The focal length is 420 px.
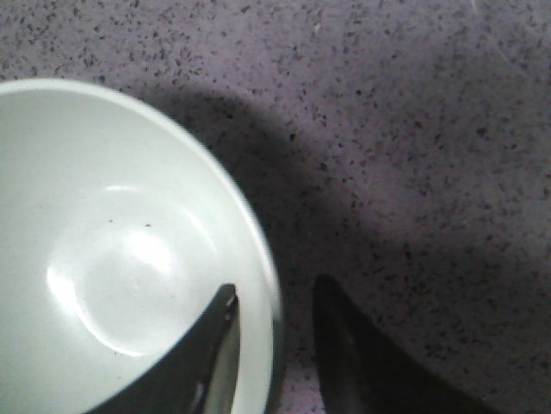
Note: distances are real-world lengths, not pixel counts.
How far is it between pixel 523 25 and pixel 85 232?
17.6 centimetres

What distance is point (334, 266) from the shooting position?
158 mm

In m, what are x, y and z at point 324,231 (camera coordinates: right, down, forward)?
(0.019, 0.013, 0.159)

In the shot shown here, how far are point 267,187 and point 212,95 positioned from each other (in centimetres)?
4.3

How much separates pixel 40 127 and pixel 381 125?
4.52 inches

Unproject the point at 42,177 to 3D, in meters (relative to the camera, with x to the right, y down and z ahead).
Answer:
(-0.082, -0.007, 0.151)

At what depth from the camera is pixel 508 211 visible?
0.487 feet

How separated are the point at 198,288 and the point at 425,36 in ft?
0.41

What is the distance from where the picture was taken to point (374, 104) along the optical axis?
0.514 ft

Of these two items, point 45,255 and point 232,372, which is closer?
point 232,372

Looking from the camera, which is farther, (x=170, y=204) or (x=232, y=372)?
(x=170, y=204)

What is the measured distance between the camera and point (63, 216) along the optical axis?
16.1 centimetres

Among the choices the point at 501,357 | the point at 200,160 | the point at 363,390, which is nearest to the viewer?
the point at 363,390

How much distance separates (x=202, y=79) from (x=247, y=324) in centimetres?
9.5

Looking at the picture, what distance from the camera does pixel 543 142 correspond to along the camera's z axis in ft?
0.48

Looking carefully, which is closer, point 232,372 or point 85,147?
point 232,372

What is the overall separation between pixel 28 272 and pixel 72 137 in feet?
0.19

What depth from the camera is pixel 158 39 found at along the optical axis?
171 millimetres

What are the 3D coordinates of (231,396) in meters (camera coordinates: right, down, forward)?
(-0.009, 0.045, 0.097)

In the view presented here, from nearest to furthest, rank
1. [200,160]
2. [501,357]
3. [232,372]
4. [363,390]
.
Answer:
[363,390]
[232,372]
[200,160]
[501,357]

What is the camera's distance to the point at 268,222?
0.16 m

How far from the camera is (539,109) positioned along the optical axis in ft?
0.48

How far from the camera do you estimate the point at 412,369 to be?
0.235 ft
